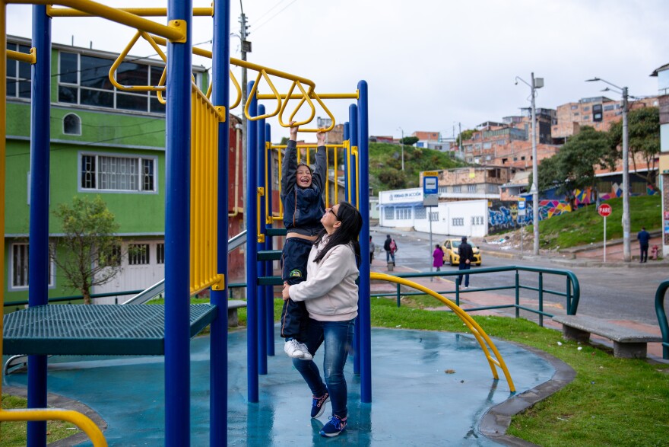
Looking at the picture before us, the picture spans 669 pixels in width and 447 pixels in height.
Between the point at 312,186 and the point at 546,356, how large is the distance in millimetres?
4006

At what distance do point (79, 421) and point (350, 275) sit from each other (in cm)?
253

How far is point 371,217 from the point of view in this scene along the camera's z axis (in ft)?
212

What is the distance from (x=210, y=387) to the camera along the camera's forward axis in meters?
3.08

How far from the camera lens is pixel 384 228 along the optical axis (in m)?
57.3

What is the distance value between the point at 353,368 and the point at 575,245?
2897 centimetres

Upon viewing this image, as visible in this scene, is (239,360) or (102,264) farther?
(102,264)

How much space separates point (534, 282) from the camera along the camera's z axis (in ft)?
60.3

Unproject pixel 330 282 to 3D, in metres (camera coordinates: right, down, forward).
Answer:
(-0.03, 0.41, 4.02)

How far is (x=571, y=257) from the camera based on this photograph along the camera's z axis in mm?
28922

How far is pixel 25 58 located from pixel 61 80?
16.9 metres

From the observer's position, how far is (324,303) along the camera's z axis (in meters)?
4.12

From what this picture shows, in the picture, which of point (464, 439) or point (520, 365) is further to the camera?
point (520, 365)

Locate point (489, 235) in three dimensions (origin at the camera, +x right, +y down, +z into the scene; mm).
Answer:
(12276, 961, 44781)

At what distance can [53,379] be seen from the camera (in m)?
6.28

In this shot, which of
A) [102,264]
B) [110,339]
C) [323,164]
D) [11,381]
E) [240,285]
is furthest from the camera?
[102,264]

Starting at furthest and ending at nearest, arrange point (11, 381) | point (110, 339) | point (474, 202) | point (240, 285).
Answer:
point (474, 202)
point (240, 285)
point (11, 381)
point (110, 339)

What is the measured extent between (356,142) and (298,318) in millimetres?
1921

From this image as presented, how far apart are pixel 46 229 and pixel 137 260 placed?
701 inches

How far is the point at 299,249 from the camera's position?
15.4 feet

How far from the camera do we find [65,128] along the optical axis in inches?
715

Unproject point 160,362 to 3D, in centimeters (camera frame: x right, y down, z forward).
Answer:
(-213, 170, 694)

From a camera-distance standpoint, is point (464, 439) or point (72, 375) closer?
point (464, 439)
